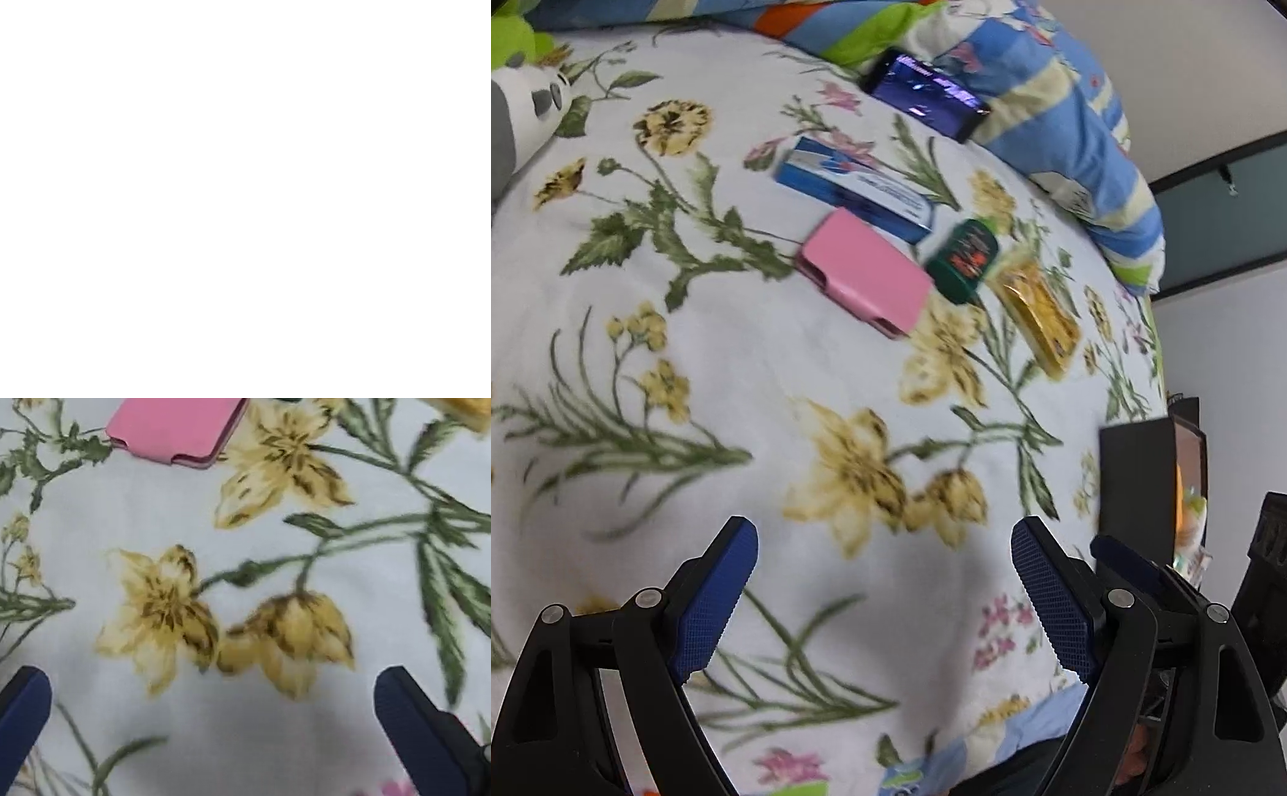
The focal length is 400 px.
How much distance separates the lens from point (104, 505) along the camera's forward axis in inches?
11.40

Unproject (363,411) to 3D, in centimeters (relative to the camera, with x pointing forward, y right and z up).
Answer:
(25.8, 8.9, 13.4)

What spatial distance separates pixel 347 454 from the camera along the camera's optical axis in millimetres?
253

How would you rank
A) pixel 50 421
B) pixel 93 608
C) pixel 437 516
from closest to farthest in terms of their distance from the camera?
pixel 437 516 < pixel 93 608 < pixel 50 421

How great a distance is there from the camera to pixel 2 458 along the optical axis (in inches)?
13.44

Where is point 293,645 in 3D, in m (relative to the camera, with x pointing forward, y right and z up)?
(0.234, 0.028, -0.029)

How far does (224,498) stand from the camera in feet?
0.876

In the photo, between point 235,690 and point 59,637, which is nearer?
point 235,690

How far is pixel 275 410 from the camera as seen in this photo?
276 millimetres

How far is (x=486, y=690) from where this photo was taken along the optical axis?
20.1 centimetres

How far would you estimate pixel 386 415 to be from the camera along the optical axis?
25.3cm

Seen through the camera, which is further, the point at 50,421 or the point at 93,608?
the point at 50,421

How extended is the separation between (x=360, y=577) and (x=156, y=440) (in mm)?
181

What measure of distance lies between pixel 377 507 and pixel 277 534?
6.8 centimetres

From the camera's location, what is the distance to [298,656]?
232 millimetres

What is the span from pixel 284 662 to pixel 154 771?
0.361 ft

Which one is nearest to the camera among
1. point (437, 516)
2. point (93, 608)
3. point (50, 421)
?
point (437, 516)

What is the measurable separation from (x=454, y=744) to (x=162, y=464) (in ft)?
0.896

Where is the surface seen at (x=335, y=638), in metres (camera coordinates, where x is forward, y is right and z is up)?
(0.229, 0.053, -0.025)

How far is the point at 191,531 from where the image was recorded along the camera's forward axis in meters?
0.267

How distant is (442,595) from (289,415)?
0.554ft

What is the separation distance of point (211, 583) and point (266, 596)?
37 millimetres

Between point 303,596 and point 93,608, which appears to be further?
point 93,608
